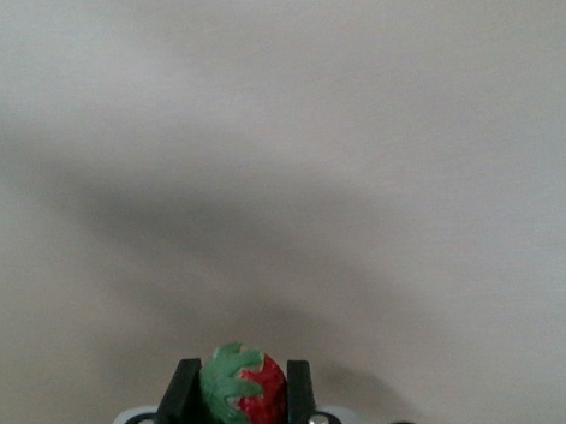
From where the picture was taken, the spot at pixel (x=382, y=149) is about 0.190 meters away.
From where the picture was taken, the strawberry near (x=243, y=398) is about 0.131 meters away.
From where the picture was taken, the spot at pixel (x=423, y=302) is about 0.181 meters away.
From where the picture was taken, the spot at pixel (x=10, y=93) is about 0.249 meters away.
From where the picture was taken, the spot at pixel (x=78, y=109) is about 0.235 meters away.
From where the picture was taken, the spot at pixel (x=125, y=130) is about 0.226 meters away.
